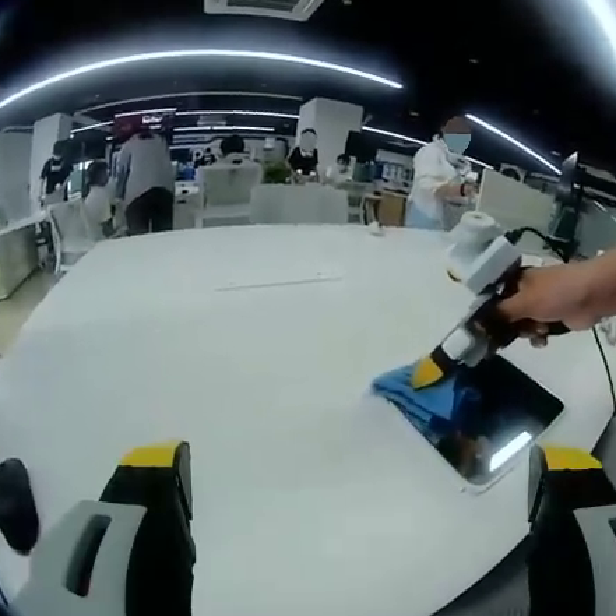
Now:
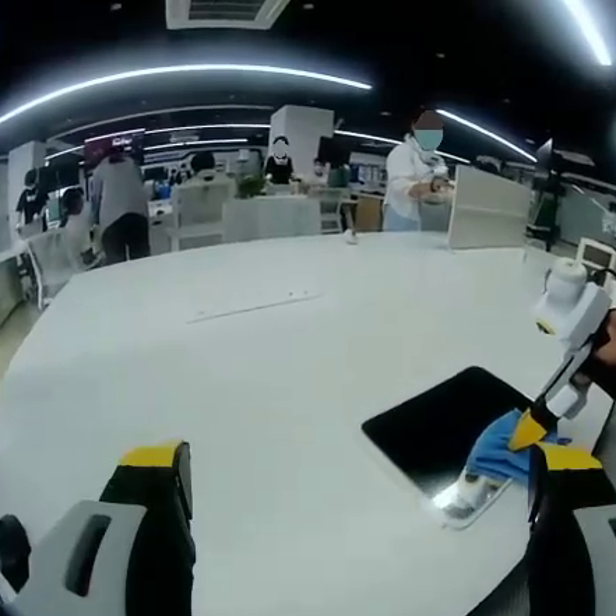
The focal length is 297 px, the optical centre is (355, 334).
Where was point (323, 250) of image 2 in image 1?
[346, 238]
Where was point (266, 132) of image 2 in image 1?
[294, 122]
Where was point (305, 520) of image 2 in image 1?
[321, 479]
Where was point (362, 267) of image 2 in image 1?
[384, 258]
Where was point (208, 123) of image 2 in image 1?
[237, 109]
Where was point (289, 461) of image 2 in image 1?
[309, 423]
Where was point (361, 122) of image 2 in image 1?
[389, 120]
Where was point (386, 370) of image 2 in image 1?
[405, 351]
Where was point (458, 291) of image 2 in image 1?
hidden
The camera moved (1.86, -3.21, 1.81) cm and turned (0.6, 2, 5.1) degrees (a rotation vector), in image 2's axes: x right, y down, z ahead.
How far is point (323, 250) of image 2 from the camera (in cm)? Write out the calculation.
Same point in image 1: (346, 238)
Lens distortion: small
With the camera's turn undone = (346, 238) rotated by (-0.6, -2, -5.1) degrees = (327, 243)
Parallax in y = 243 - 250 = -7 px, too small to triangulate
Depth by eye ~ 117.1 cm
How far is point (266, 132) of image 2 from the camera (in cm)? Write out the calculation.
Same point in image 1: (294, 122)
Lens distortion: too large to triangulate
Depth by eye ~ 415.8 cm
